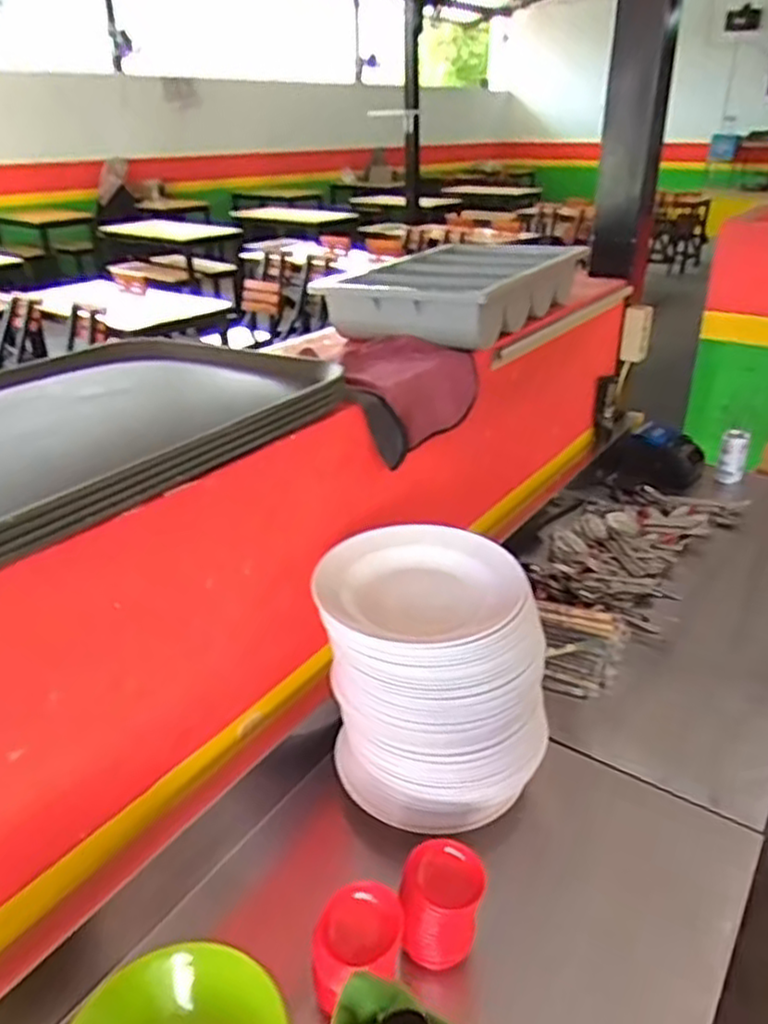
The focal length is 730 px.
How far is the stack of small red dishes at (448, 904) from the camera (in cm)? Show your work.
Opposite edges: (455, 840), (425, 969)
Physical size ≈ 12.3 cm
Size in pixels = √((455 − 425)² + (969 − 840)²) = 132 px
Distance = focal length × physical size ÷ size in pixels = 730 × 12.3 ÷ 132 = 68.0 cm
